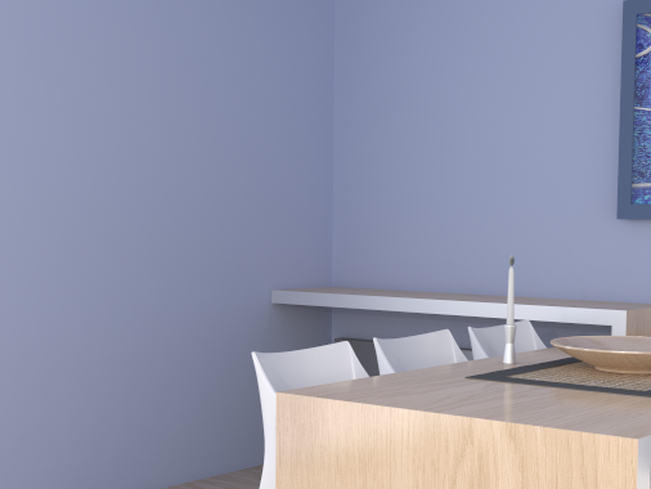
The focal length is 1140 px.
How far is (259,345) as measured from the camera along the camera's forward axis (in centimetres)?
542

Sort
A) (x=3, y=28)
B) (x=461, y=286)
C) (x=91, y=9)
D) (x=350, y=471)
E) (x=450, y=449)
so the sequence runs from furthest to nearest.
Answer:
(x=461, y=286) → (x=91, y=9) → (x=3, y=28) → (x=350, y=471) → (x=450, y=449)

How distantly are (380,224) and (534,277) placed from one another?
0.90 m

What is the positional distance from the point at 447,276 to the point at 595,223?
0.80m

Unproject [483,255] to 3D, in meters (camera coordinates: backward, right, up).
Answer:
(-5.27, 0.73, -0.05)

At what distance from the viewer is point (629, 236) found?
4814 mm

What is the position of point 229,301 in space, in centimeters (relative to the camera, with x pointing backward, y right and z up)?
(-526, -44, -27)

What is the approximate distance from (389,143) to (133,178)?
4.55 ft

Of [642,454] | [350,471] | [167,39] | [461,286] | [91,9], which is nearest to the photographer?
[642,454]

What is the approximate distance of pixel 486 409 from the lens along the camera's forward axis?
8.81 feet

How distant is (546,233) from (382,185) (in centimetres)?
94

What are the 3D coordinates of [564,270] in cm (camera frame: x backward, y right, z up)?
(-501, 105, -12)

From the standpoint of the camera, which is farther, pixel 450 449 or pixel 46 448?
pixel 46 448

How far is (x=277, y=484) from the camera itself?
2955mm

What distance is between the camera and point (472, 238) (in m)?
5.31

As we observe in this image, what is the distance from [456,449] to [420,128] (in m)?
3.07

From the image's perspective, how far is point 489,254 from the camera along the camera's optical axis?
17.2 feet

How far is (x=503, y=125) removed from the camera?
5203 mm

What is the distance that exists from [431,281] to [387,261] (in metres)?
0.28

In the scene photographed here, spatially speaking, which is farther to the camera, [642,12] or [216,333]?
[216,333]

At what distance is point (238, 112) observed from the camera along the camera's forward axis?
5.30 meters

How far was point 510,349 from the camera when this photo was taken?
3609 millimetres

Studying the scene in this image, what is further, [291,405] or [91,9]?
[91,9]
